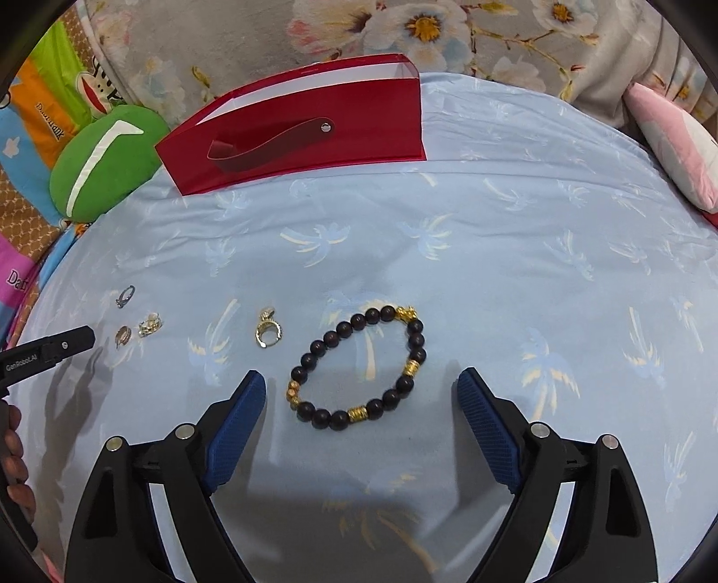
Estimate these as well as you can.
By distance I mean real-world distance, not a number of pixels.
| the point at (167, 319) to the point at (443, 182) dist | 25 centimetres. |
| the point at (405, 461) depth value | 10 centimetres. |
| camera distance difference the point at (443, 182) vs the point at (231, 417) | 14 centimetres. |
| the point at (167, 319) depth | 17 centimetres. |
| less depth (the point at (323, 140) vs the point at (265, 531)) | The point at (265, 531). |
